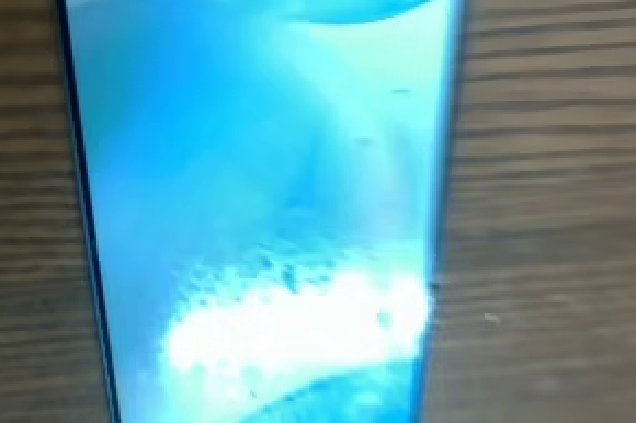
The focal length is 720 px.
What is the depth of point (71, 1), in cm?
12.4
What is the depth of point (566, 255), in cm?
17.1
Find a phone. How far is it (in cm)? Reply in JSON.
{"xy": [262, 5], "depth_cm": 12.7}
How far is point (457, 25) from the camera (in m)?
0.142
